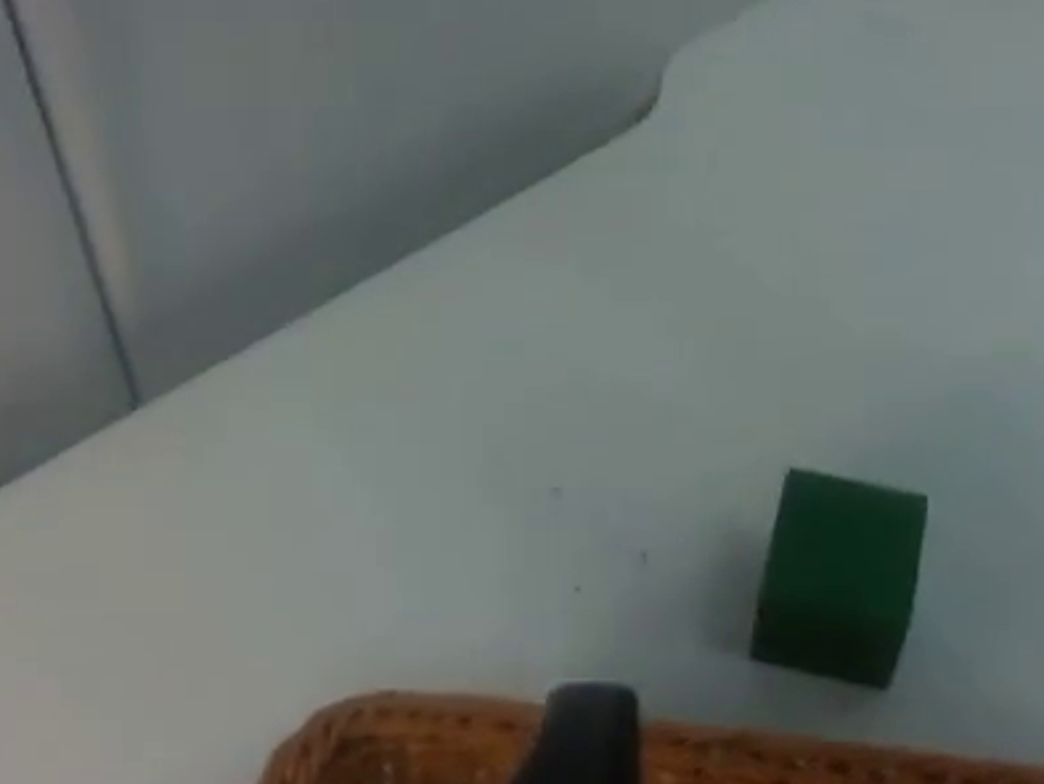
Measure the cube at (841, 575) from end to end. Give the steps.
True span: about 6.6 cm
Endpoints: (819, 675), (862, 483)
Apparent span = sqrt((862 - 819)^2 + (675 - 483)^2) = 197 px
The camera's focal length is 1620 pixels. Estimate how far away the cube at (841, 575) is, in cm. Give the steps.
Distance = focal length * true span / apparent span = 1620 * 6.6 / 197 = 54.3 cm
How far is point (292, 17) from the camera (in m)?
0.589
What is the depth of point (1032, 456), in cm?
61.8
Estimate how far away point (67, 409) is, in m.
0.629
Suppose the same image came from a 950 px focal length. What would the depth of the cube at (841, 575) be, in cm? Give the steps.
Distance = focal length * true span / apparent span = 950 * 6.6 / 197 = 31.8 cm
